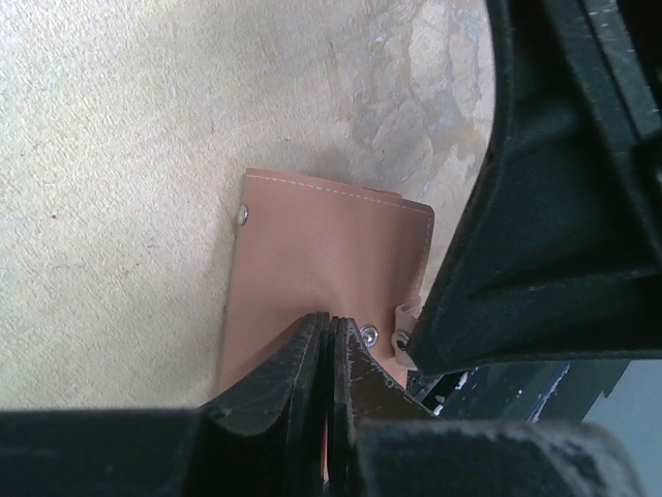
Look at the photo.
Determine the additional camera distance of the surface at [490, 92] over the surface at [615, 294]. No need to be exact. Answer in a sentence. How much farther the surface at [490, 92] is than the surface at [615, 294] from the camera: 113 mm.
How distant is the surface at [432, 57] from the surface at [354, 121]? No need to be exact. Answer in a sentence. Taking depth into account, the surface at [354, 121] and the surface at [432, 57] are 53 mm apart.
Is the surface at [354, 121] nearer the camera than the surface at [208, 55] is? (yes/no) no
how far apart the surface at [490, 92] and the surface at [208, 55]
No need to be exact. Answer in a sentence. Measured point to point, the surface at [490, 92] and the surface at [208, 55] are 142 mm apart.
